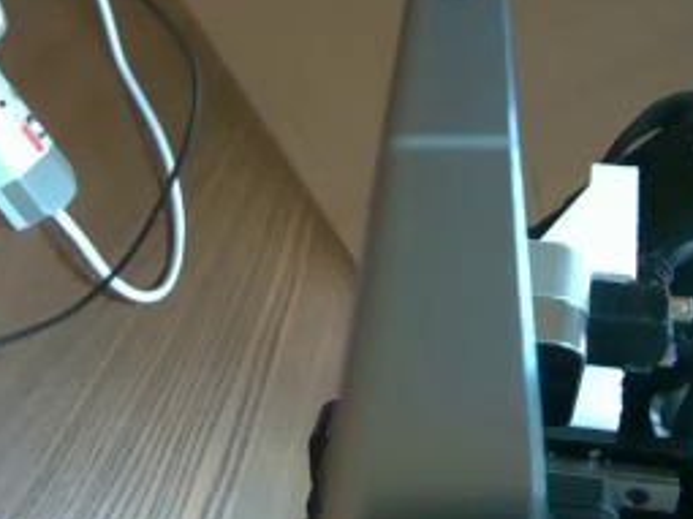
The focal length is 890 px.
Distance of the point at (262, 240) relative to the point at (555, 302) (centimetres)?
Answer:
About 70.0 centimetres
Does the camera see the point at (178, 514) from a shorter distance than the point at (669, 118)? Yes or no?
Answer:
No
As seen in the photo, which lies farther from the camera: the point at (69, 474) or the point at (262, 240)?
Answer:
The point at (262, 240)
Distance of the point at (555, 302) from the lens (centimetres)?
Answer:
About 16.4 centimetres
how far is the point at (248, 58) from the point at (69, 474) in real life
(Unit: centimetres)
Answer:
About 54.2 centimetres
How far away does the point at (248, 58) sit from the point where this was shot (centimetres)?
Answer:
About 94.8 centimetres
